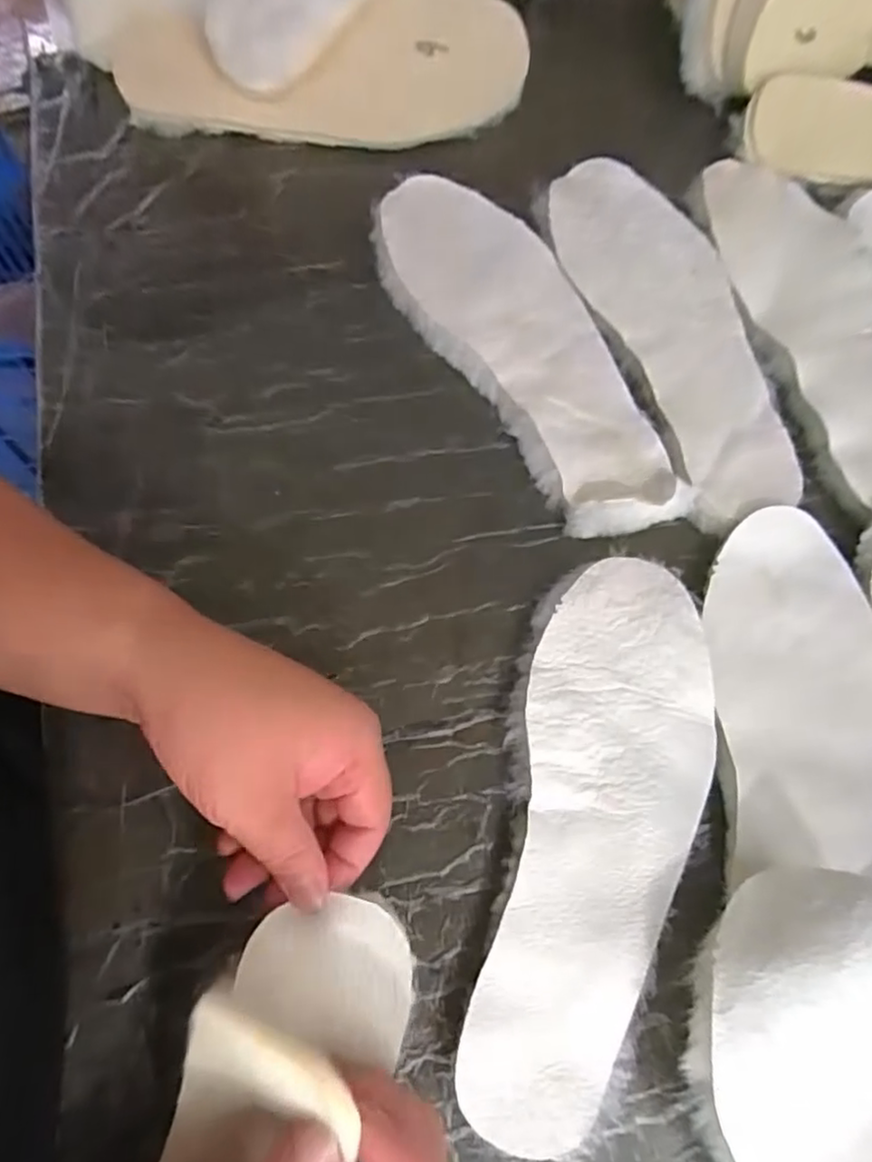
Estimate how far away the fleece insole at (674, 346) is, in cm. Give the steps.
Opposite edges: (588, 159), (768, 506)
True size ≈ 24.0 cm
Size in pixels = sqrt((768 - 588)^2 + (506 - 159)^2) = 391 px
Focal length ≈ 650 px
Distance = focal length * true size / size in pixels = 650 * 24.0 / 391 = 39.9 cm
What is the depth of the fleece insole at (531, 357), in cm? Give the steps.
Opposite edges: (403, 180), (665, 522)
True size ≈ 26.0 cm
Size in pixels = sqrt((665 - 403)^2 + (522 - 180)^2) = 431 px
Distance = focal length * true size / size in pixels = 650 * 26.0 / 431 = 39.2 cm
